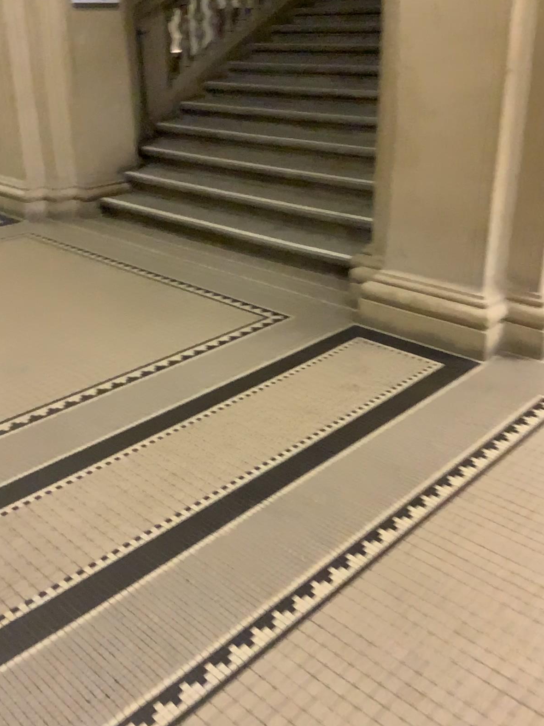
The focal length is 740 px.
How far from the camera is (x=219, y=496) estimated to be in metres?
2.47

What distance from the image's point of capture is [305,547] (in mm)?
2214

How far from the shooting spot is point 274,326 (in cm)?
384

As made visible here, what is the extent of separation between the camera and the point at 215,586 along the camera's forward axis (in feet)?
6.77

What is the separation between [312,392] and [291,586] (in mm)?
1187

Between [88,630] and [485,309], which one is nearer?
[88,630]

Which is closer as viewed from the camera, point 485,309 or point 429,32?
point 429,32

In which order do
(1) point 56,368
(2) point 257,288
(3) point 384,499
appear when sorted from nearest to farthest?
(3) point 384,499 → (1) point 56,368 → (2) point 257,288

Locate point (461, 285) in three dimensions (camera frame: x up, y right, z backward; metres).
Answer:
(0.37, 0.90, -3.49)

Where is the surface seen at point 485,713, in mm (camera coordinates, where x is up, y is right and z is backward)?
(-788, 479, -1692)

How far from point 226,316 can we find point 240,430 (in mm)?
1228

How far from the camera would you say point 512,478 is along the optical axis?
8.32 feet

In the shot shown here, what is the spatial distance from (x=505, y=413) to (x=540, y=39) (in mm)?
1556

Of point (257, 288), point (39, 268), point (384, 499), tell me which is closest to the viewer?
point (384, 499)

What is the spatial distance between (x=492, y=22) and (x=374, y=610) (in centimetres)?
239

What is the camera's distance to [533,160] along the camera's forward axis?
3.21 meters

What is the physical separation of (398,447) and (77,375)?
4.88 feet

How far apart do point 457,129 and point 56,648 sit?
8.53 feet

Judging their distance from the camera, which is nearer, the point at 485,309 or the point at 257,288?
the point at 485,309

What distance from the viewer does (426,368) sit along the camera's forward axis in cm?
335

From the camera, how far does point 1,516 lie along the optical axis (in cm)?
237

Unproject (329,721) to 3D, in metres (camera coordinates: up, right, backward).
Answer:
(-0.80, 0.13, -1.68)

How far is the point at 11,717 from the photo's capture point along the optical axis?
66.6 inches
